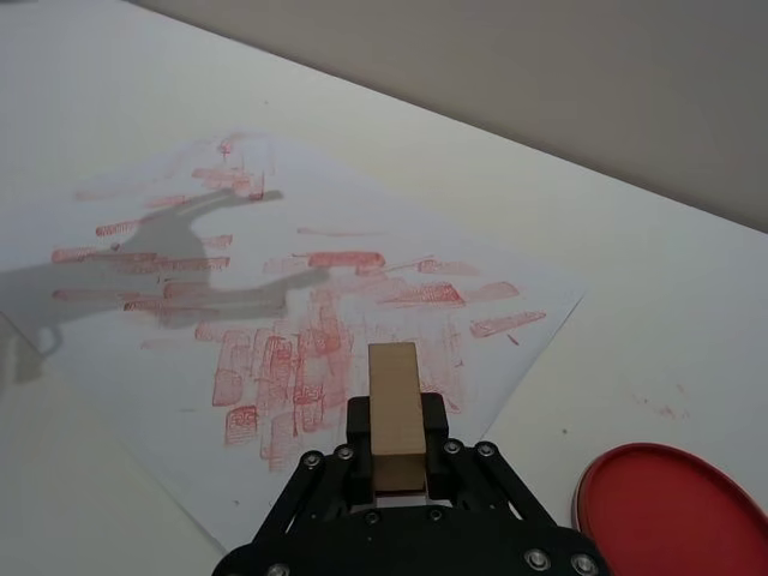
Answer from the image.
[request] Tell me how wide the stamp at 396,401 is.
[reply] 1.7 centimeters
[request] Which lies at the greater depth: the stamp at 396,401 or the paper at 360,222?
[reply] The paper
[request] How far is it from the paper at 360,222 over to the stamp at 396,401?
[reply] 14.8 centimeters
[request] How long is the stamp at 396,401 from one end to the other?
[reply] 4.9 centimeters
